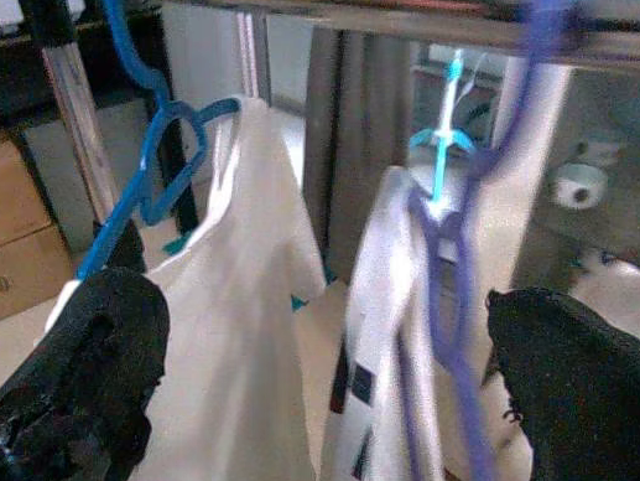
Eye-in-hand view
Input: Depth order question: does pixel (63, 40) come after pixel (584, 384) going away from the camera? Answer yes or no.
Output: Yes
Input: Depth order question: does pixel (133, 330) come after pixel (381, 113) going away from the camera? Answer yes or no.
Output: No
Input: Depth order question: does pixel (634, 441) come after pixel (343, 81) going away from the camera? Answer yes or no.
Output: No
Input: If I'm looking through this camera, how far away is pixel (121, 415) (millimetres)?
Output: Approximately 73 mm
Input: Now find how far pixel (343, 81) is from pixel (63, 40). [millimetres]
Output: Approximately 813 mm
